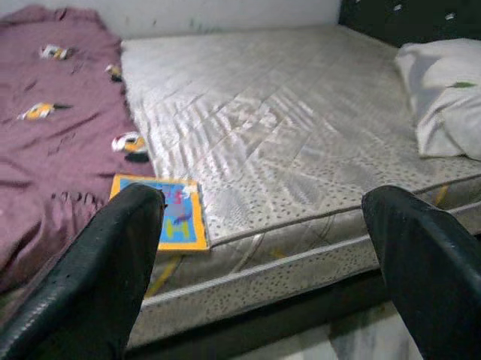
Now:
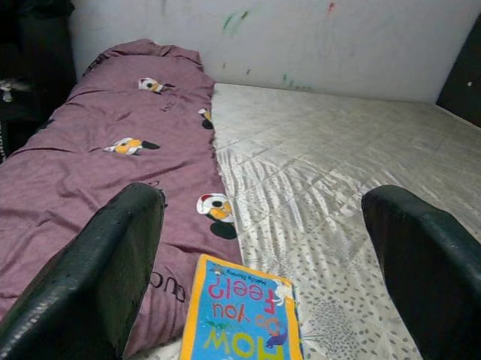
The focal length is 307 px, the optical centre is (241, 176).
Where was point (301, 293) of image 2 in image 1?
[206, 188]
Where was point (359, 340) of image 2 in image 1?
[249, 207]
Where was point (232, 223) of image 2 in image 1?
[145, 152]
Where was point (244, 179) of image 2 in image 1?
[157, 118]
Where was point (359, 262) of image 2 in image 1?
[254, 158]
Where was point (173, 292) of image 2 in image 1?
[93, 203]
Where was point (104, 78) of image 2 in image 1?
[0, 52]
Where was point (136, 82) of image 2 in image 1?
[37, 51]
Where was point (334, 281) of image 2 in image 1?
[233, 175]
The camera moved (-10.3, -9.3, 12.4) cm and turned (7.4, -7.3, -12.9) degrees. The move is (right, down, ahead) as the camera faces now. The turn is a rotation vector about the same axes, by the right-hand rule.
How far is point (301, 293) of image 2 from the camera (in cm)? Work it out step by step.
In image 1: (206, 188)
Lens distortion: small
Without the rotation = (206, 188) rotated by (-7.4, 7.3, 12.9) degrees = (239, 224)
Disparity in y = 224 - 293 = -69 px
Pixels from centre = 224 - 176 = 48 px
Depth = (focal length * move down - pixels from centre * move ahead) / disparity = (307 * (-9.3) - 48 * 12.4) / (-69) = (-2855.1 - 595.2) / (-69) = -3450.3 / (-69) = 50.0 cm
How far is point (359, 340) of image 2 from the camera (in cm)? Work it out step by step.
In image 1: (249, 207)
Lens distortion: small
Without the rotation = (249, 207) rotated by (-7.4, 7.3, 12.9) degrees = (277, 254)
Disparity in y = 254 - 340 = -86 px
Pixels from centre = 254 - 176 = 78 px
Depth = (focal length * move down - pixels from centre * move ahead) / disparity = (307 * (-9.3) - 78 * 12.4) / (-86) = (-2855.1 - 967.2) / (-86) = -3822.3 / (-86) = 44.4 cm
